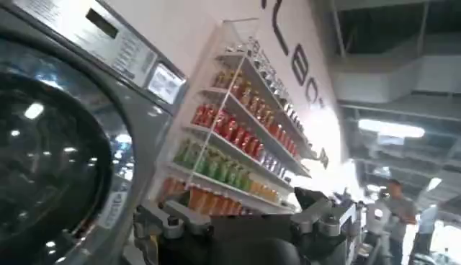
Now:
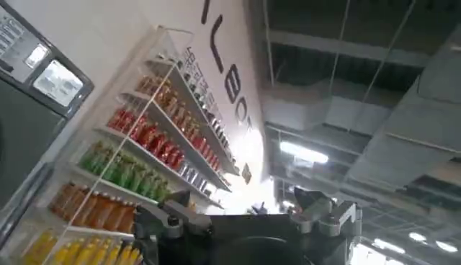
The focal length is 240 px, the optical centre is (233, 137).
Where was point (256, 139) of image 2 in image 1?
[330, 120]
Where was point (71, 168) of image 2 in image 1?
[169, 165]
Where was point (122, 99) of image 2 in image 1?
[201, 96]
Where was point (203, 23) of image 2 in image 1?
[263, 7]
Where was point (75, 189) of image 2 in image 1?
[174, 182]
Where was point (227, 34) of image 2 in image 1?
[289, 13]
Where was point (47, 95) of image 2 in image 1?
[158, 96]
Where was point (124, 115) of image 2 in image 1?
[205, 111]
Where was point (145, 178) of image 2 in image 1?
[230, 168]
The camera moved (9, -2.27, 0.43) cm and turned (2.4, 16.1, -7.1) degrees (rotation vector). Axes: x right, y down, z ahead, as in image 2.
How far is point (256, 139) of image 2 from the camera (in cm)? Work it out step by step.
Same point in image 1: (330, 120)
Lens distortion: small
Corrected for the turn = (330, 120) rotated by (-2.4, -16.1, 7.1) degrees = (259, 138)
Parallax in x = 259 - 256 = 3 px, too small to triangulate
Estimated depth ≈ 580.7 cm
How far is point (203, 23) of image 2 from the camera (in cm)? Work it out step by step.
Same point in image 1: (263, 7)
Lens distortion: small
Corrected for the turn = (263, 7) rotated by (-2.4, -16.1, 7.1) degrees = (210, 21)
Parallax in x = 210 - 203 = 7 px, too small to triangulate
Estimated depth ≈ 252.0 cm
